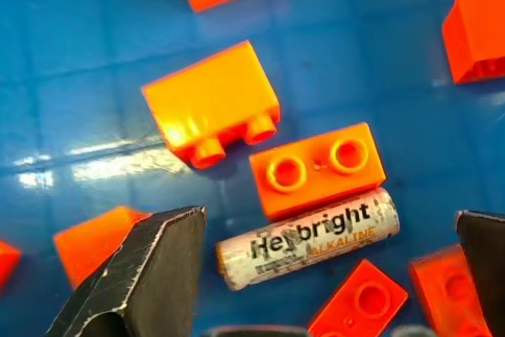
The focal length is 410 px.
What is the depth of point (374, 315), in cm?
10.7
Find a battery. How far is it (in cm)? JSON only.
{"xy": [308, 238], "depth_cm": 10.9}
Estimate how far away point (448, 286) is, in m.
0.108
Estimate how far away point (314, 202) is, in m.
0.107
